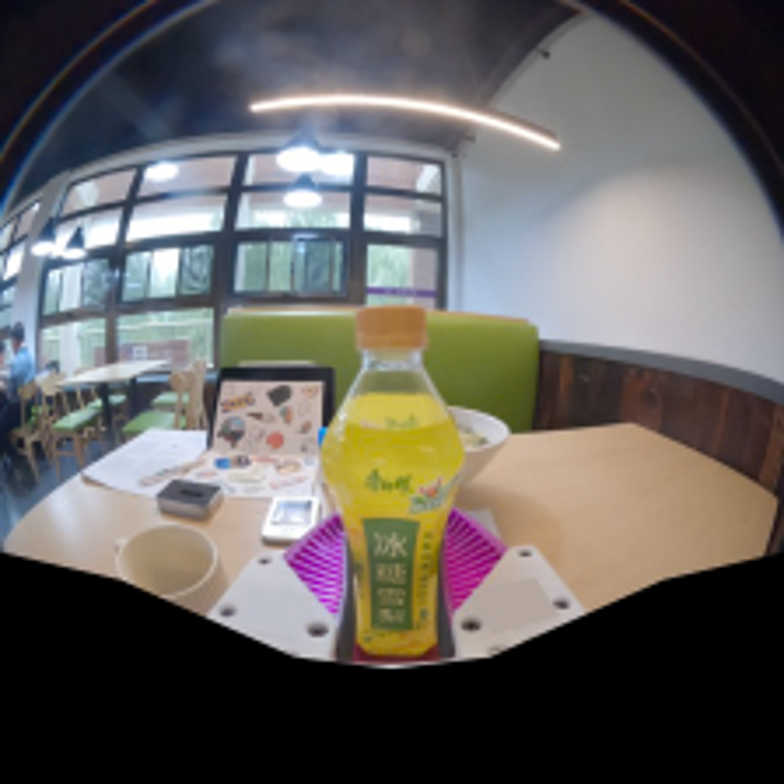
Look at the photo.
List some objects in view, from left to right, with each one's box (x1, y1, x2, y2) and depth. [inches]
wooden chair: [122, 371, 200, 441], 60.4 in
wooden chair: [154, 360, 206, 430], 75.4 in
green bench seat: [220, 308, 539, 434], 47.3 in
small white electronic device: [262, 497, 318, 542], 12.3 in
white pendant lamp: [276, 136, 322, 175], 55.7 in
white pendant lamp: [284, 175, 322, 210], 76.5 in
white bowl: [448, 406, 511, 483], 15.8 in

